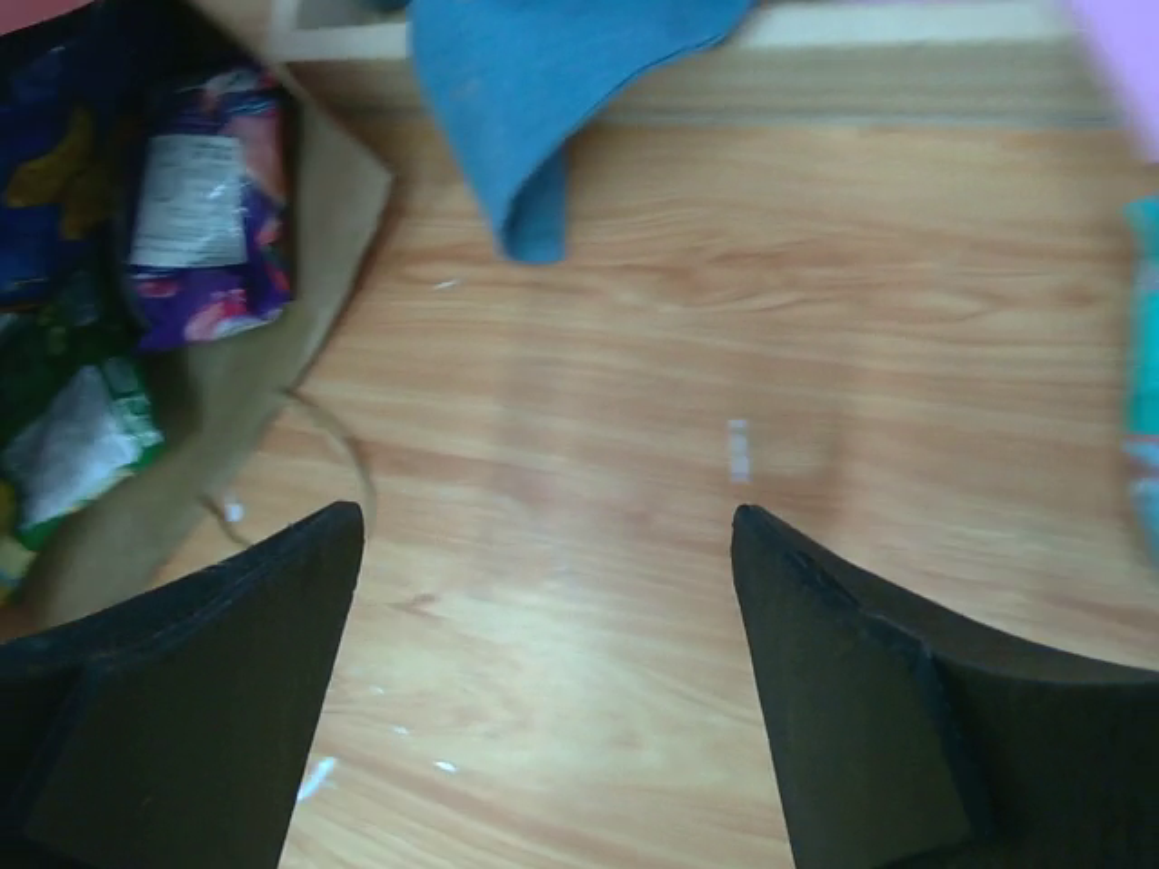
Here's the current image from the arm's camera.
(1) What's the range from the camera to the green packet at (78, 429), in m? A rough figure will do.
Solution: 0.35
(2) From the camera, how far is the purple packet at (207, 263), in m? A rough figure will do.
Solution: 0.31
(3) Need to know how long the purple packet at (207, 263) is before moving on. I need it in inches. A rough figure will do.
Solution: 4
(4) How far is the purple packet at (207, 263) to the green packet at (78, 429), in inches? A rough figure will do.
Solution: 5
